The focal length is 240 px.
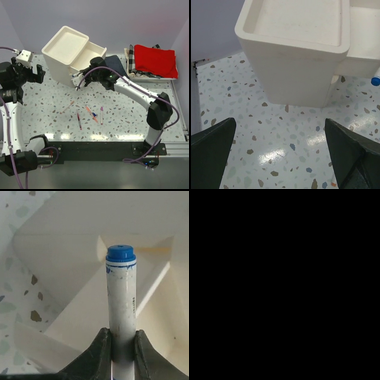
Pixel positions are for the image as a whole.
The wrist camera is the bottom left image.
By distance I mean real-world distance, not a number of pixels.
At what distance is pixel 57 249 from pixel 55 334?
12.0 cm

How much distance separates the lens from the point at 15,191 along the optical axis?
13.12 inches

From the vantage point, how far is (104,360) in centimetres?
9.5

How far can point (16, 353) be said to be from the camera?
360 millimetres

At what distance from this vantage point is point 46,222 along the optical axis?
1.034ft

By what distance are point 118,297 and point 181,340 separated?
0.975 ft

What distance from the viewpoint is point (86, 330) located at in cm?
17.6

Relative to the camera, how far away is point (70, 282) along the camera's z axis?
1.004 ft

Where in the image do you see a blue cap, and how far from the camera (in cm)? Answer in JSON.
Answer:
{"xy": [120, 253], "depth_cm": 11.6}

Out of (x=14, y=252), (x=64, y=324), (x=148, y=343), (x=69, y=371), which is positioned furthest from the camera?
(x=14, y=252)

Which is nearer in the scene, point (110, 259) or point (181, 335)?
point (110, 259)

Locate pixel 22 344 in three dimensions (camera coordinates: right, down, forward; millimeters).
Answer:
(-54, 45, 183)

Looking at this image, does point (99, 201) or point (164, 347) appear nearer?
point (99, 201)

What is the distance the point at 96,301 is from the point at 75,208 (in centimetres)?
15.6

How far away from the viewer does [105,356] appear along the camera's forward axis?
0.10 m

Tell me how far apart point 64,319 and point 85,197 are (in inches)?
7.29

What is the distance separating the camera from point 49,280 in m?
0.34

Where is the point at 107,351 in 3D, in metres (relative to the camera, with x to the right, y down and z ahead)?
(0.006, 0.029, 0.102)
